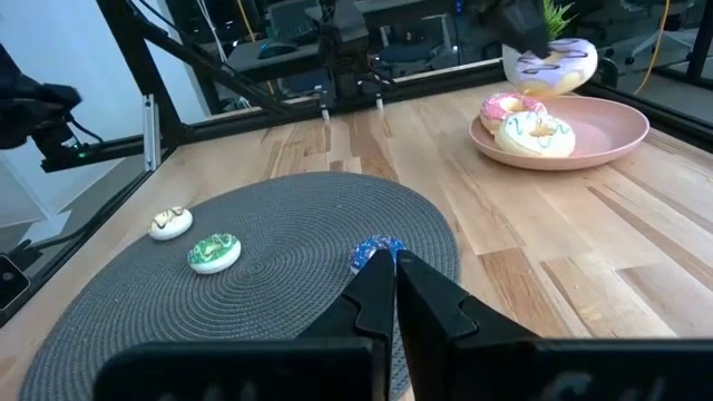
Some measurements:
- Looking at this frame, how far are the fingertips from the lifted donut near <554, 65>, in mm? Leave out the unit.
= 379
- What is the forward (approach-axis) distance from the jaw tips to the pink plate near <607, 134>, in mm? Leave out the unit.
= 340
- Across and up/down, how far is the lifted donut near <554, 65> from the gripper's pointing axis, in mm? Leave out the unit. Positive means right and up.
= [196, 57]
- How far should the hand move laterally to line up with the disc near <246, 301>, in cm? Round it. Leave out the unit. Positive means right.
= -11
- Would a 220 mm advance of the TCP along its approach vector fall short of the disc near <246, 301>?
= No.
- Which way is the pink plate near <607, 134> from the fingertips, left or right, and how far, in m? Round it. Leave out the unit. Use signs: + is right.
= 0.29
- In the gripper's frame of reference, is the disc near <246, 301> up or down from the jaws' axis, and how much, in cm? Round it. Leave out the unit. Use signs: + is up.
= -14
